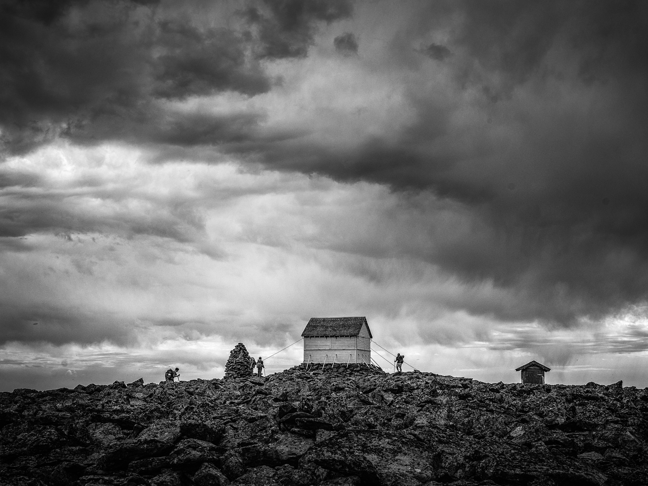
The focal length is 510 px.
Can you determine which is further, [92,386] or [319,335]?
[319,335]

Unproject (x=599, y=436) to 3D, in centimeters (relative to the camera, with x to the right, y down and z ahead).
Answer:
(1107, 784, 1956)

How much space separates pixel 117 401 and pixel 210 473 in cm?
1563

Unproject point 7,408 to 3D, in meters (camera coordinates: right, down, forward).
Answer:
(-16.75, 8.86, 27.53)

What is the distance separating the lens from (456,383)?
36516mm

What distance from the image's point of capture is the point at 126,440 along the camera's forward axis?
1960cm

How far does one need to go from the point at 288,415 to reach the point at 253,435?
2041 mm

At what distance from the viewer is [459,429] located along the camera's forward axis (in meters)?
22.8

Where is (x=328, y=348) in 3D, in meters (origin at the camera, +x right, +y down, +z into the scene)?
(0.61, 13.62, 64.39)

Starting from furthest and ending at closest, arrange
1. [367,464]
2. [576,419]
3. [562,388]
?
[562,388], [576,419], [367,464]

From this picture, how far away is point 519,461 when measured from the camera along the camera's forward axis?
16.3 metres

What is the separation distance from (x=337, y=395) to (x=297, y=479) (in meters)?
14.8

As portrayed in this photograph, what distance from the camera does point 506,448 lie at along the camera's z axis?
1920 centimetres

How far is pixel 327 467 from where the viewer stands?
1719 centimetres

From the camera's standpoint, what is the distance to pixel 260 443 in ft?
65.4

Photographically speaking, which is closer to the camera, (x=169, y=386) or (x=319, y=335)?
(x=169, y=386)

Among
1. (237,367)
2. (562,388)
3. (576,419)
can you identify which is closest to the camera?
(576,419)

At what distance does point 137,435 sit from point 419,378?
25.1 metres

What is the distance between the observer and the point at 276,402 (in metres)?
29.1

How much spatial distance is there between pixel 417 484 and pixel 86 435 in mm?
14297

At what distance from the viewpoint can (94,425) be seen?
23.2 meters

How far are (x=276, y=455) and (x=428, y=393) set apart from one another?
48.5 feet

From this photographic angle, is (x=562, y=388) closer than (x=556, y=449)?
No
